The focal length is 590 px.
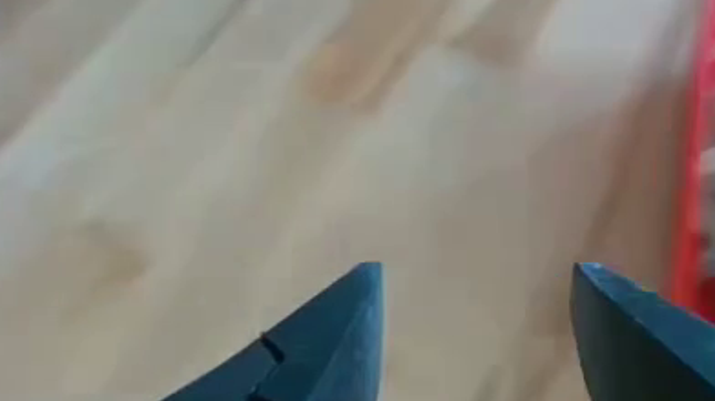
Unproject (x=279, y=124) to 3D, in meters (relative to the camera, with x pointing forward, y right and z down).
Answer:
(0.256, -0.032, -0.032)

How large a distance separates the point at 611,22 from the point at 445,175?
0.110m

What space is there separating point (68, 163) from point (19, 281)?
2.01 inches

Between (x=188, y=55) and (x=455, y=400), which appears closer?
(x=455, y=400)

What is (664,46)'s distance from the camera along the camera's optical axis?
24.9 cm

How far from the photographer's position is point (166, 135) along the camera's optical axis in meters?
0.260

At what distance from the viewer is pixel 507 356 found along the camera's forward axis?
201 mm

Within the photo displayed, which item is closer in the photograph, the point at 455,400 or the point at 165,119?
the point at 455,400

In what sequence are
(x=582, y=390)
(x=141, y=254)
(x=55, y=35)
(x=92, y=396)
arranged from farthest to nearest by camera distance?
(x=55, y=35)
(x=141, y=254)
(x=92, y=396)
(x=582, y=390)

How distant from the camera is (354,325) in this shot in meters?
0.079

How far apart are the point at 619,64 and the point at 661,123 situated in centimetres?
3.3

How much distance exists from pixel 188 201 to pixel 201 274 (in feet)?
0.104

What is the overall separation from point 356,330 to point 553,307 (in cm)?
14.7

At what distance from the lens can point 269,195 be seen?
242 mm

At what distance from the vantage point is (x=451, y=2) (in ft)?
0.899

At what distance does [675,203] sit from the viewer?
216mm

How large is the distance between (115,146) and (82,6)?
86 millimetres

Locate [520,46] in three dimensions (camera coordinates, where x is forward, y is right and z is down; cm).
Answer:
(25.8, 7.3, -6.9)

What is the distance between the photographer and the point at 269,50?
274mm

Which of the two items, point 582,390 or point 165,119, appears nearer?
point 582,390

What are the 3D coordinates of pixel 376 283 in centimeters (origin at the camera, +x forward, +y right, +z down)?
(9.6, 0.3, 1.3)

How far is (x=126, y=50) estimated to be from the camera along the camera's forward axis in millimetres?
284

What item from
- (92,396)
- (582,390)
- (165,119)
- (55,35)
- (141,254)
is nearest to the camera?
(582,390)
